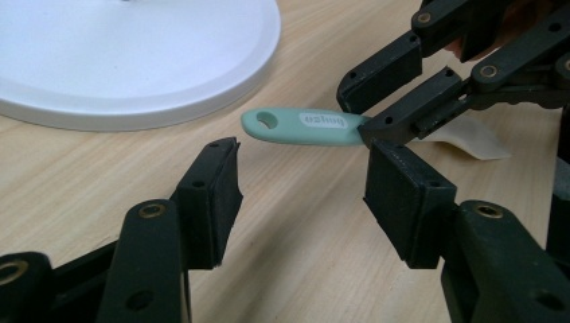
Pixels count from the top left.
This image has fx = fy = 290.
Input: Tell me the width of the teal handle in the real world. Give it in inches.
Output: 0.5
